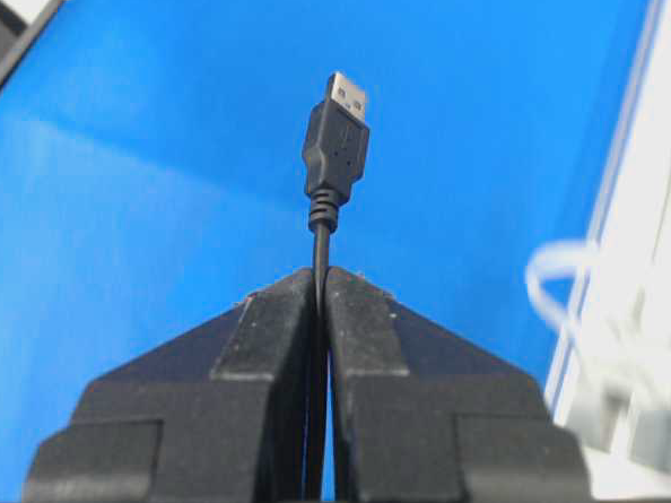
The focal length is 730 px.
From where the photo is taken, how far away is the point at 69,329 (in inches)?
9.49

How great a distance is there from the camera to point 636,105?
0.820 ft

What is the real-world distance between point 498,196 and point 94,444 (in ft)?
0.707

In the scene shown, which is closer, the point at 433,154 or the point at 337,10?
the point at 433,154

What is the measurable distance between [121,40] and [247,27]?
0.167ft

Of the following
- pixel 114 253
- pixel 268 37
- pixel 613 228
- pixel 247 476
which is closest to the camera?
pixel 247 476

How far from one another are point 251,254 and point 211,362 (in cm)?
16.7

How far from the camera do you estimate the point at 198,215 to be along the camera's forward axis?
0.261 meters

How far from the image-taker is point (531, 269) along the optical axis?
25.2 cm

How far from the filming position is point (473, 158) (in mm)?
272

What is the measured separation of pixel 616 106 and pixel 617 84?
0.50 inches

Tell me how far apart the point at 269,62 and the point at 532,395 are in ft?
0.778

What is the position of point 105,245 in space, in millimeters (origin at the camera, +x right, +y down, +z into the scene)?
(-80, -2, 255)

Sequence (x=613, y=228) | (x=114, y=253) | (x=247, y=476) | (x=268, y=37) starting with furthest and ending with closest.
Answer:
(x=268, y=37), (x=114, y=253), (x=613, y=228), (x=247, y=476)

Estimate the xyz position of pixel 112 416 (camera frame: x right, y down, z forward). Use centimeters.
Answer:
(-2.2, 1.7, 7.4)

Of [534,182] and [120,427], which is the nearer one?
[120,427]

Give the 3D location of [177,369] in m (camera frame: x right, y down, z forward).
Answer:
(-0.018, 0.014, 0.085)

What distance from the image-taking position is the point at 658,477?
19.4 centimetres

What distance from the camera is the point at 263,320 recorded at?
11.0 cm

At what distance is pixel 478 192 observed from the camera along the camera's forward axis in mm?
266

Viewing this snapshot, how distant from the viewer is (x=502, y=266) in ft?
0.829

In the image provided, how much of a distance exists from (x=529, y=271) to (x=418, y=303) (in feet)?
0.131
